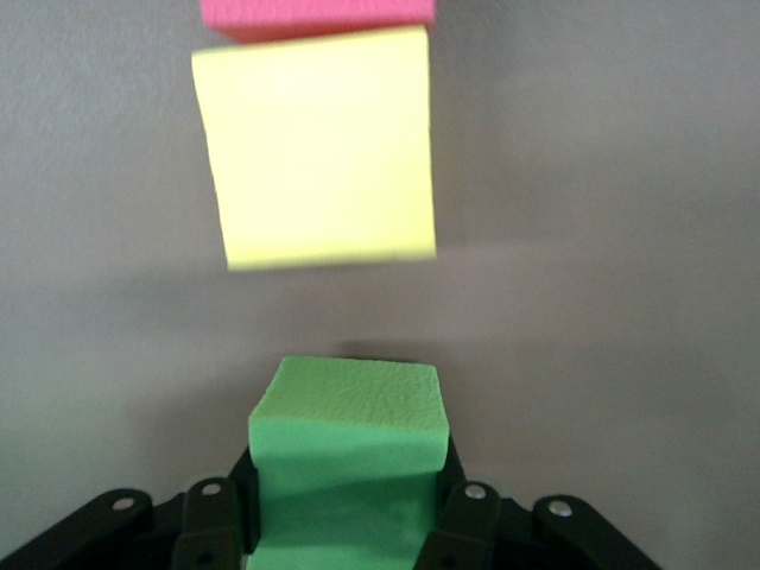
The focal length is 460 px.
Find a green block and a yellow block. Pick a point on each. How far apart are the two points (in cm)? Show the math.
Green block: at (346, 457), depth ≈ 12.3 cm
Yellow block: at (317, 146), depth ≈ 13.6 cm
Gap across the image ≈ 8.8 cm
Depth gap = 13.6 − 12.3 = 1.3 cm
Distance = √(gap across the image² + depth gap²) = √(8.8² + 1.3²) = 8.9 cm
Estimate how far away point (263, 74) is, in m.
0.129
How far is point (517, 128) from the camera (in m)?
0.174
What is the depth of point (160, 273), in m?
0.201
